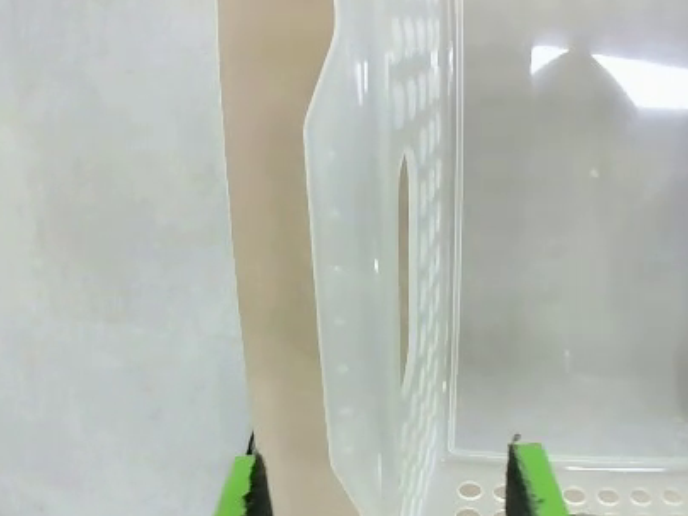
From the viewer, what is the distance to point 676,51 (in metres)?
0.144

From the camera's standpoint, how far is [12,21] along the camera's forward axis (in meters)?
1.098

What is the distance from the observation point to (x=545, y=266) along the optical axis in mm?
178

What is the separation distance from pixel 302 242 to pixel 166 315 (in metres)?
1.143

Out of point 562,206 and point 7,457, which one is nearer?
point 562,206

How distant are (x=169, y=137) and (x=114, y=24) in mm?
245

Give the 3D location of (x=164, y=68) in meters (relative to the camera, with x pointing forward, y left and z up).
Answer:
(1.067, 0.330, 0.348)

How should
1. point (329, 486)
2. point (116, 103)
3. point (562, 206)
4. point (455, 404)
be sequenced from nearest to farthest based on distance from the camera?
point (562, 206) → point (455, 404) → point (329, 486) → point (116, 103)

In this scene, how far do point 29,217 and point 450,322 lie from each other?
1.306 m

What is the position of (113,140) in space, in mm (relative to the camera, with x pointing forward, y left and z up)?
(1144, 453, 234)

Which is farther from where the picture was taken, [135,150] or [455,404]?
[135,150]

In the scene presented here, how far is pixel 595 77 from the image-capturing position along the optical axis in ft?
0.509

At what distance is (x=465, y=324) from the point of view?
0.190 m

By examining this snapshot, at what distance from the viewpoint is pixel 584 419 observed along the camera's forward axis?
0.187 m

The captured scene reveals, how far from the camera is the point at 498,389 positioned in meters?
0.192

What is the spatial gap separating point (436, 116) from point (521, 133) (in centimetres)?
2.5

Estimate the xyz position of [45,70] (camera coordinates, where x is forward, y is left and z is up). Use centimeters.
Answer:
(112.1, 60.9, 38.7)

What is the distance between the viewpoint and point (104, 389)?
54.96 inches

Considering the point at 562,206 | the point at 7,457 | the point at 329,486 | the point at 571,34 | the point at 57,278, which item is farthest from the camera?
the point at 7,457

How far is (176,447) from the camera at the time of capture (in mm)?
1410

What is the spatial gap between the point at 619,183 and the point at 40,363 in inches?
60.78

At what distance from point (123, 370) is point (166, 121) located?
1.964 ft
